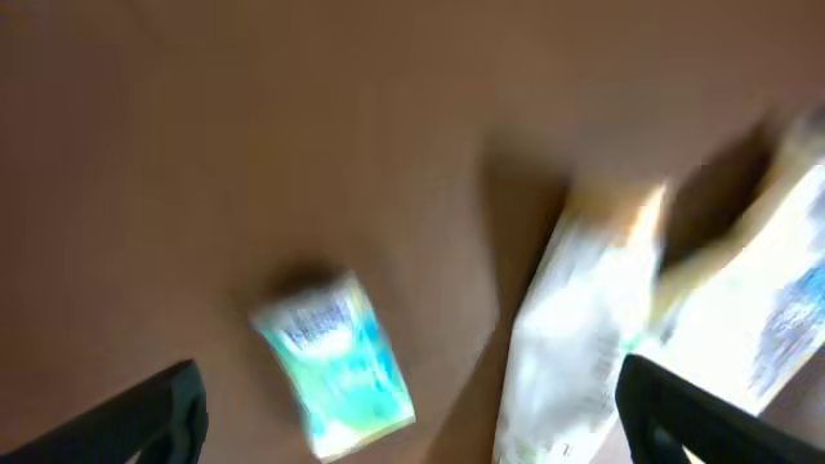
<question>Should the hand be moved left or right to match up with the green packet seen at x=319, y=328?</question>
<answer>left</answer>
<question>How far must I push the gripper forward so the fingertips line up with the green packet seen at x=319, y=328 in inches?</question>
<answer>2.7</answer>
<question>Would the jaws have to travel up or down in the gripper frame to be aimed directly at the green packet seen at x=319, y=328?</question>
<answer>down</answer>
